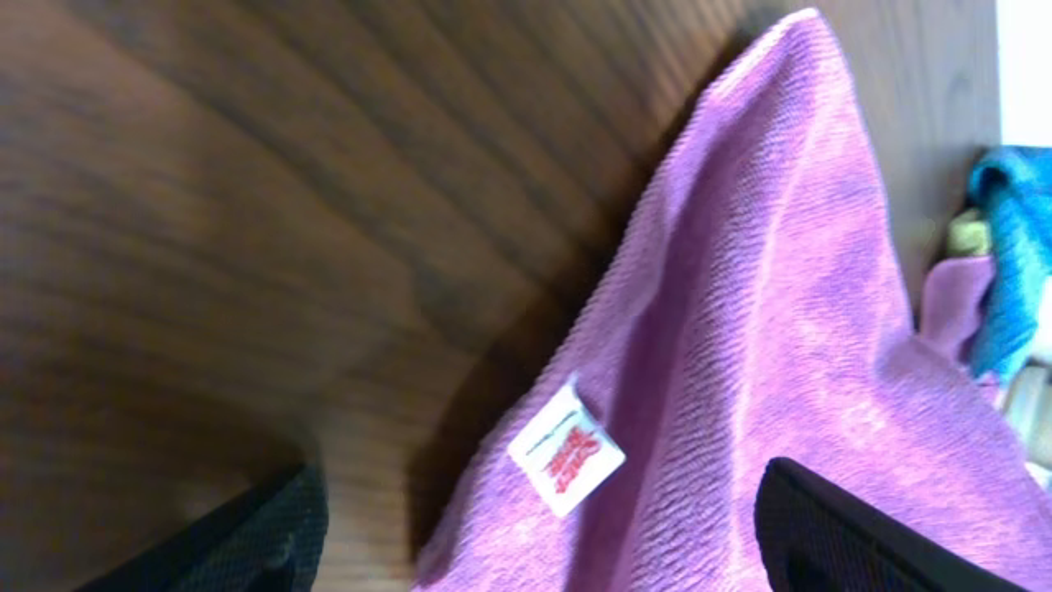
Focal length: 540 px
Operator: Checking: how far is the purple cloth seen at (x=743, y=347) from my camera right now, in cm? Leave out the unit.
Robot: 14.0
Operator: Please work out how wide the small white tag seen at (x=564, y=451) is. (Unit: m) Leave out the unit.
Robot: 0.021
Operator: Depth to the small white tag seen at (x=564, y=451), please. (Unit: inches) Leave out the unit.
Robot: 5.2
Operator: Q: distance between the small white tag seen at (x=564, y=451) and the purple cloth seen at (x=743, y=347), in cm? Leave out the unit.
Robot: 5.4
